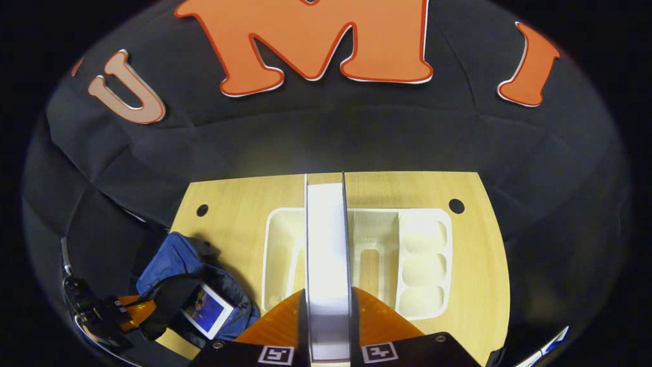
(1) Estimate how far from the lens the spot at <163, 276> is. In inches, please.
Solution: 15.1
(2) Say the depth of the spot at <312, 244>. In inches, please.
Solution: 5.9
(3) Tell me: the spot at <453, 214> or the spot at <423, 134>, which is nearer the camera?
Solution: spot at <423, 134>
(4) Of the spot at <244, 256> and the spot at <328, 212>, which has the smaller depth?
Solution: spot at <328, 212>
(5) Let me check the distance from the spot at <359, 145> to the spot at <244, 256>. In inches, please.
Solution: 18.7
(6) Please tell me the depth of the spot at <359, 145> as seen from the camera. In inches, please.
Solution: 20.1
